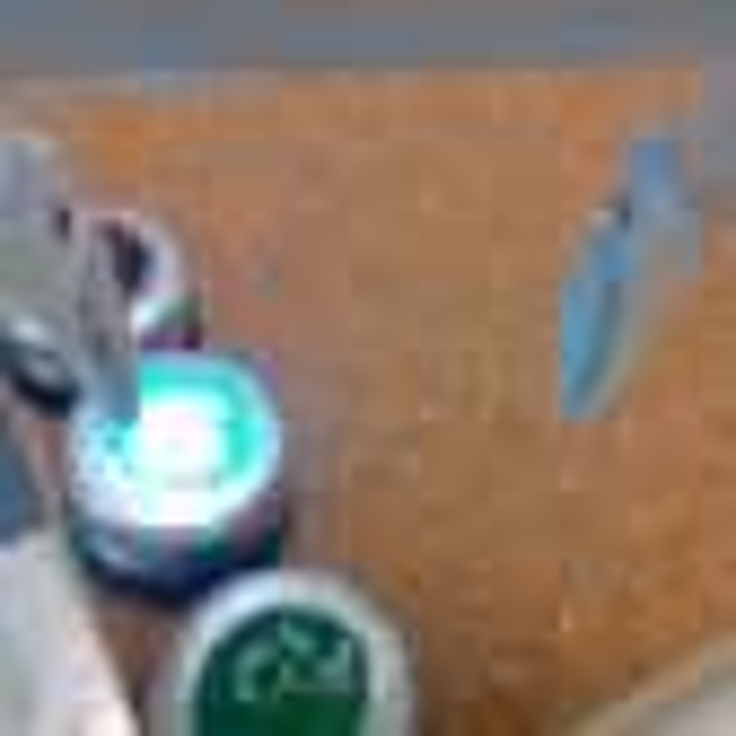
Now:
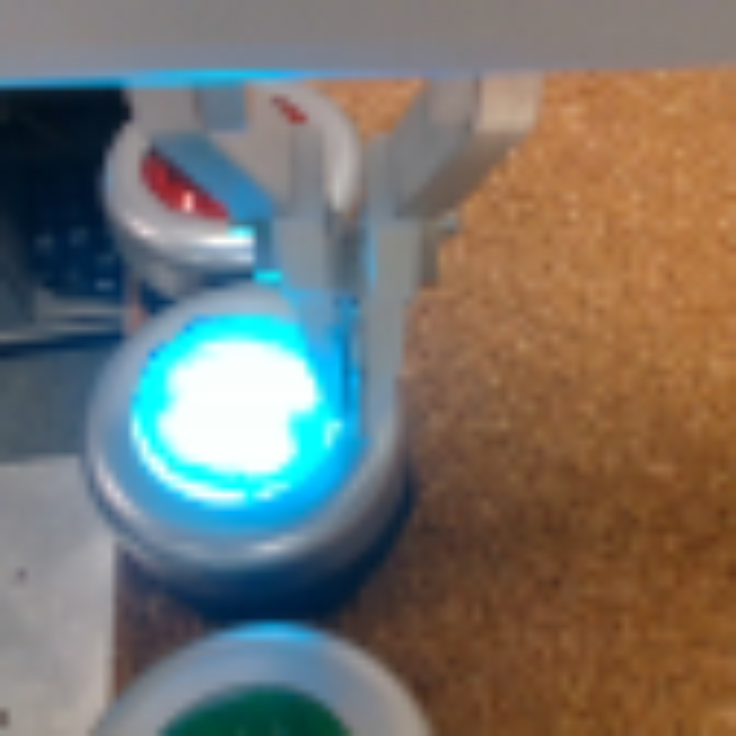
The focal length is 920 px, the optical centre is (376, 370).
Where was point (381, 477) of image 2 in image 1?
[284, 463]
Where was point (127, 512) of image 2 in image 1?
[118, 535]
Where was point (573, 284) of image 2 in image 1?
[346, 316]
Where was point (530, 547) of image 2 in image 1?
[379, 492]
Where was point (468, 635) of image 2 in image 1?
[360, 558]
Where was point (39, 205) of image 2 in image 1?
out of view
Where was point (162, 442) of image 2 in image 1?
[132, 478]
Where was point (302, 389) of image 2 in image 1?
[219, 418]
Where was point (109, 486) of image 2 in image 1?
[98, 521]
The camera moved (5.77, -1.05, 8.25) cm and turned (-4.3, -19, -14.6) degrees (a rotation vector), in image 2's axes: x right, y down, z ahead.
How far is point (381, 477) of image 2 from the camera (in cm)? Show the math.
Match in image 1: (284, 463)
Lens distortion: small
With the camera's turn undone = (284, 463) rotated by (4.3, 19, 14.6) degrees = (578, 408)
Parallax in x = 578 - 381 = 197 px
Pixels from centre = 578 - 376 = 202 px
Depth = (focal length * move right - pixels from centre * move ahead) / parallax = (920 * 5.77 - 202 * 8.25) / 197 = (5308.4 - 1666.5) / 197 = 3641.9 / 197 = 18.5 cm
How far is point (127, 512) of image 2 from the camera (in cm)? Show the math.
Match in image 1: (118, 535)
Lens distortion: small
With the camera's turn undone = (118, 535) rotated by (4.3, 19, 14.6) degrees = (405, 431)
Parallax in x = 405 - 127 = 278 px
Pixels from centre = 405 - 376 = 29 px
Depth = (focal length * move right - pixels from centre * move ahead) / parallax = (920 * 5.77 - 29 * 8.25) / 278 = (5308.4 - 239.25) / 278 = 5069.15 / 278 = 18.2 cm
